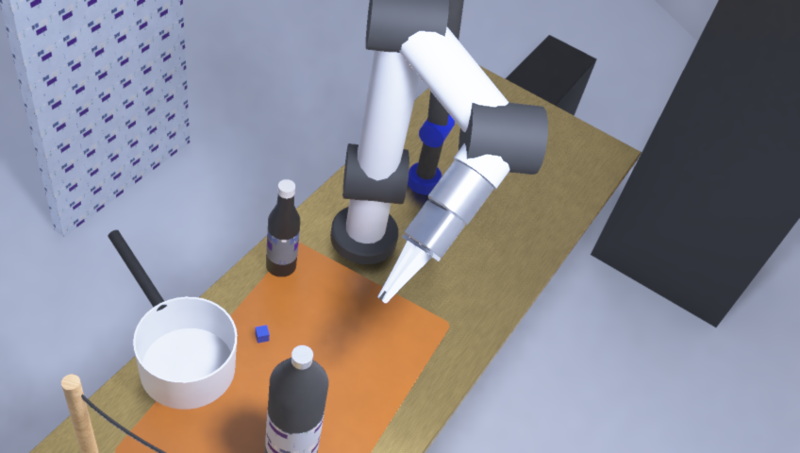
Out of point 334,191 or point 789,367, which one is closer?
point 334,191

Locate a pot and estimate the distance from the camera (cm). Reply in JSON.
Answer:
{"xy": [180, 343], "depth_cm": 156.5}

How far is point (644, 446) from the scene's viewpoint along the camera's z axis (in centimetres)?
258.5

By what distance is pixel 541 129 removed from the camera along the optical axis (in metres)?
1.28

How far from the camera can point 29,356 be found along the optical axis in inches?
97.68

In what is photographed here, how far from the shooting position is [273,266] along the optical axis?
5.501 feet

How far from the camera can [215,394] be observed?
1.49 m

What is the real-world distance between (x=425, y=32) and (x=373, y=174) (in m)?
0.36

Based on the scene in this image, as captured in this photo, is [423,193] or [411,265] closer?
[411,265]

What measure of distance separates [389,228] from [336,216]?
0.362ft

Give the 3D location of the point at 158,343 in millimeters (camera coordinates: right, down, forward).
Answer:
(-432, 209, 1559)

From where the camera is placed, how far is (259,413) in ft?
4.93

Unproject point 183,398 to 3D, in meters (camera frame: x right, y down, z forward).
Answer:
(-0.363, 0.289, 1.459)

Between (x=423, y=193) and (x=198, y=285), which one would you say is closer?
(x=423, y=193)

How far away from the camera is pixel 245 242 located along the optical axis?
2.86 meters

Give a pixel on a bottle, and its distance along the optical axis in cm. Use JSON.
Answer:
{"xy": [283, 232], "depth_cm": 159.4}

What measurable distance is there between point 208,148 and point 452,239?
6.522 ft

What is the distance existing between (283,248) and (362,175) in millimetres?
206

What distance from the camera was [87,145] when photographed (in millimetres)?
2619
